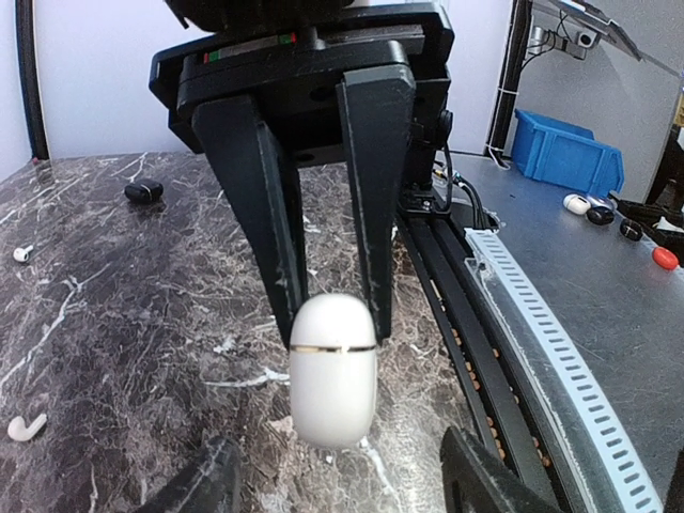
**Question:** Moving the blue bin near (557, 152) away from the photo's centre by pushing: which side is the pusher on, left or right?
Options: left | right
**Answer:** left

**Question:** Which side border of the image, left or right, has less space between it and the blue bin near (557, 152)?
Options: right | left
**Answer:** right

